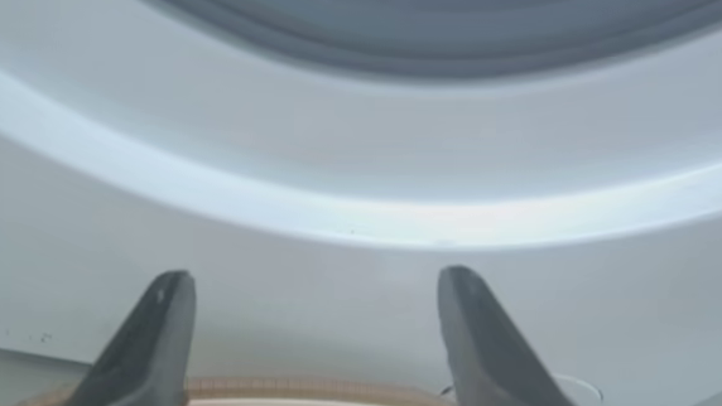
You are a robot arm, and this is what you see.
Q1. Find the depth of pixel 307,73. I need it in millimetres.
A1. Roughly 249 millimetres.

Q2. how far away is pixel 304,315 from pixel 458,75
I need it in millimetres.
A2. Roughly 170 millimetres.

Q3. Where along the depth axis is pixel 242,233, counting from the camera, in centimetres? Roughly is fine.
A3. Roughly 30 centimetres.

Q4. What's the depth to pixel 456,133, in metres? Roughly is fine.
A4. Roughly 0.27 metres.

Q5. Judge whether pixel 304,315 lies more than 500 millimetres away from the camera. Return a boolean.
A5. False

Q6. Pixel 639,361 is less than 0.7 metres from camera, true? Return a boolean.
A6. True

